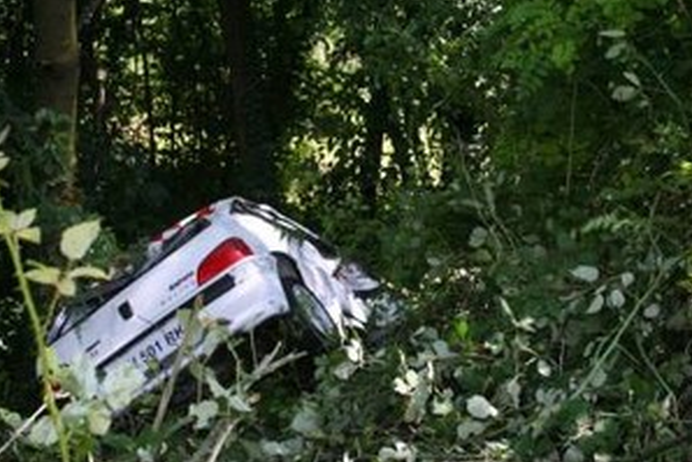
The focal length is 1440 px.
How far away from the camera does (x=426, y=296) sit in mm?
4144

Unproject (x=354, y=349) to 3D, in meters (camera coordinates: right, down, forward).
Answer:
(0.02, 0.31, 3.78)

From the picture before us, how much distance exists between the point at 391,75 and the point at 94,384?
3.00 metres

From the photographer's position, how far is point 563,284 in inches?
139

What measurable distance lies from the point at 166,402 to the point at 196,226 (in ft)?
17.0

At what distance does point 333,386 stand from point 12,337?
7239 mm

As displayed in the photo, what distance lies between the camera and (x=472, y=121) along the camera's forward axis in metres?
5.30

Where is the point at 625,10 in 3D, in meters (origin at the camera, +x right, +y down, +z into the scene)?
(0.72, -0.56, 3.66)

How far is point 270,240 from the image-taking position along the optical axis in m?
7.56

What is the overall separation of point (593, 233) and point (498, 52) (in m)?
0.72

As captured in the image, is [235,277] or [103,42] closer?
[235,277]

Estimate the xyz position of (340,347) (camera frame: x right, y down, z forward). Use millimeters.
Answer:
(-16, 323, 4050)

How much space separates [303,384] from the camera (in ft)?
18.2

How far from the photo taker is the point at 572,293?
11.5 ft

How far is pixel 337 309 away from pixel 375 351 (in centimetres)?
265

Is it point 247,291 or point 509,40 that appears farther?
point 247,291

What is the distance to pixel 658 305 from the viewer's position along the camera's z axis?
3366 millimetres

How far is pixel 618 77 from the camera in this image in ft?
12.9

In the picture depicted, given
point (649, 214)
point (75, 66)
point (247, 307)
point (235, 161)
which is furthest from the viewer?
point (235, 161)

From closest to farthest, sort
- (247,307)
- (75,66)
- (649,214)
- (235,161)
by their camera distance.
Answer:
1. (649,214)
2. (247,307)
3. (75,66)
4. (235,161)

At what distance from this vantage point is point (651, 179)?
3.61 metres

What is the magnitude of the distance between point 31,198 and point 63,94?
104 centimetres

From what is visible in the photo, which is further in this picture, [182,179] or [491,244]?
[182,179]
